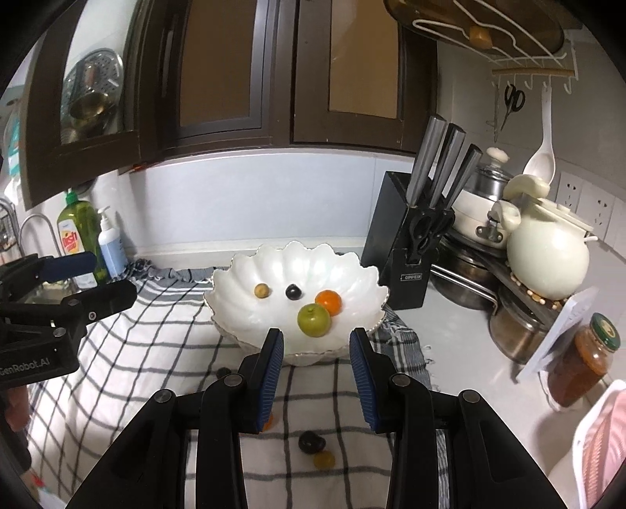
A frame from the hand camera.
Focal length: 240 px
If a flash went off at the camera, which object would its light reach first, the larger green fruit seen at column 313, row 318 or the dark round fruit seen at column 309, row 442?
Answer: the dark round fruit
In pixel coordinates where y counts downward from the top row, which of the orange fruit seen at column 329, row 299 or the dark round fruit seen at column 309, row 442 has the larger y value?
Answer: the dark round fruit
